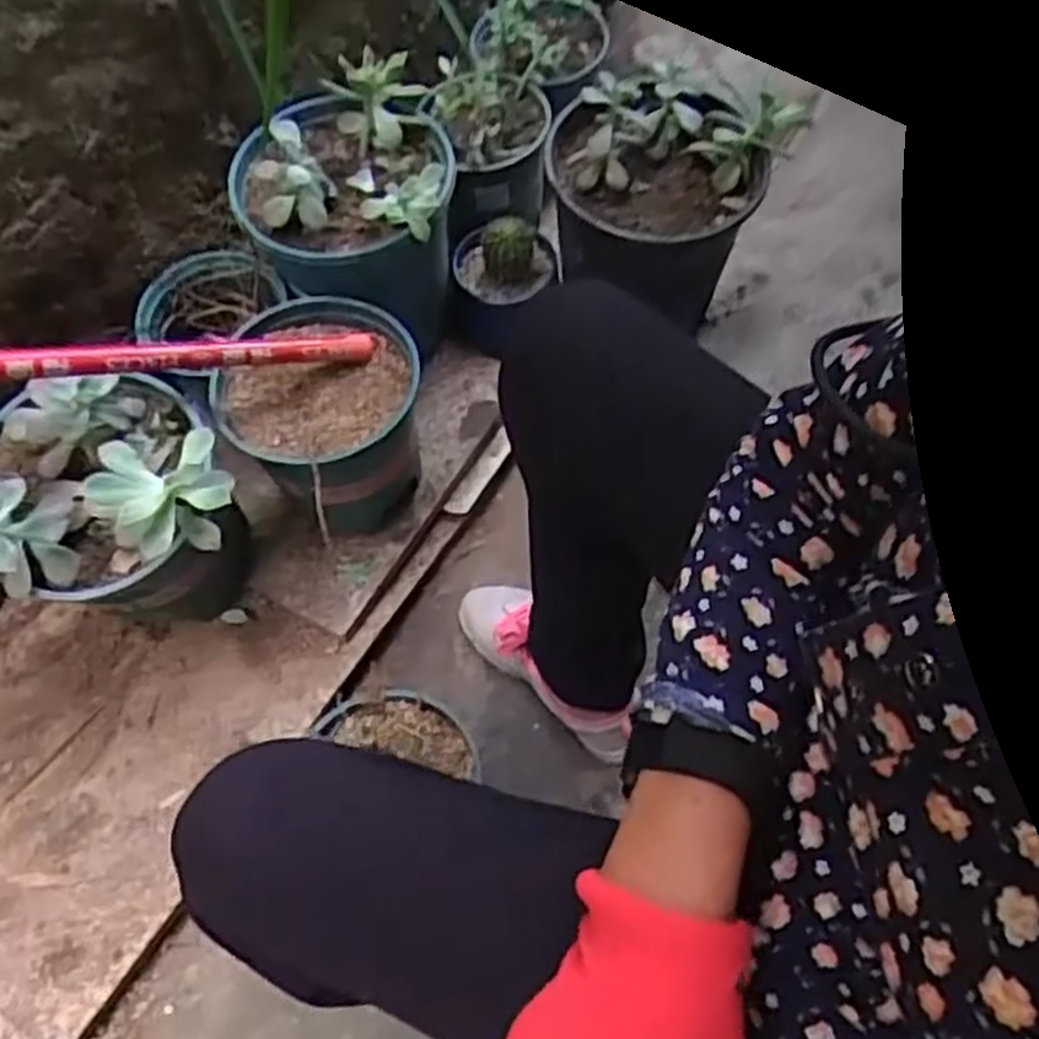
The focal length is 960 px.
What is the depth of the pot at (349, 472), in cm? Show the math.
Opposite edges: (334, 297), (334, 533)
Real span ≈ 21.9 cm
Span in pixels = 533 - 297 = 236 px
Distance = focal length × real span / span in pixels = 960 × 21.9 / 236 = 89.1 cm
